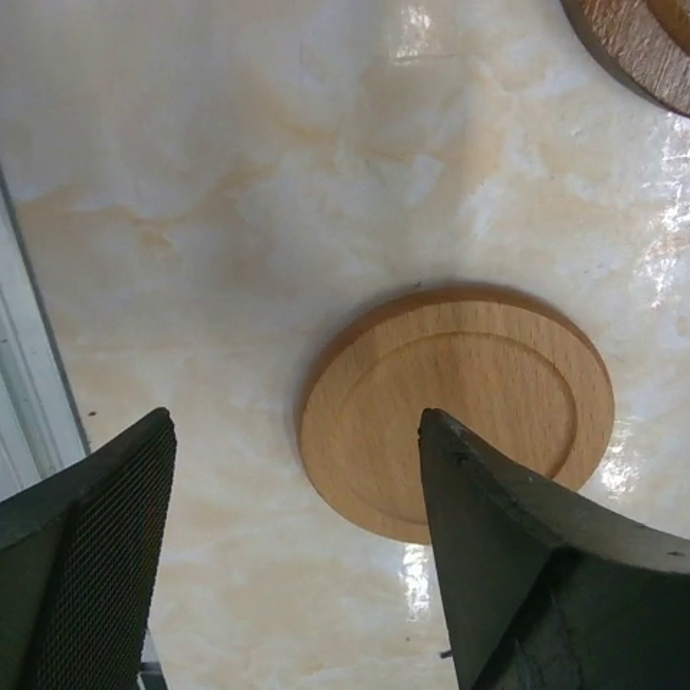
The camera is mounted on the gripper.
Measure how far the tan coaster @ [466, 351] is from the gripper's fingertips. Answer in centimeters. Format: JSON
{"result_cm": 5.1}
